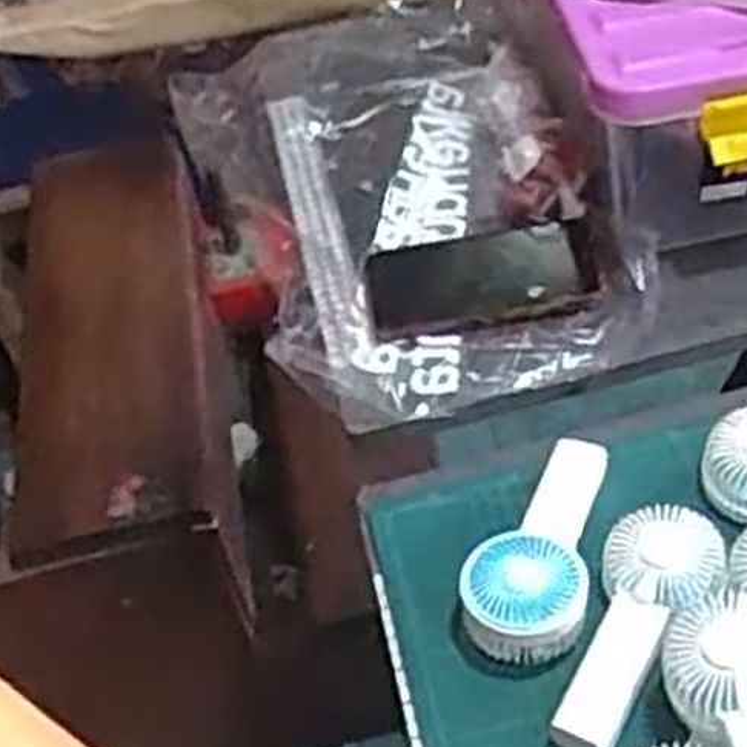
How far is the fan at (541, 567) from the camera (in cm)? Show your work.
Edge pixels: (560, 439), (525, 666)
Actual span ≈ 12.6 cm
Apparent span = sqrt((560 - 525)^2 + (666 - 439)^2) = 230 px
Focal length ≈ 1210 px
Depth = focal length * actual span / apparent span = 1210 * 12.6 / 230 = 66.3 cm
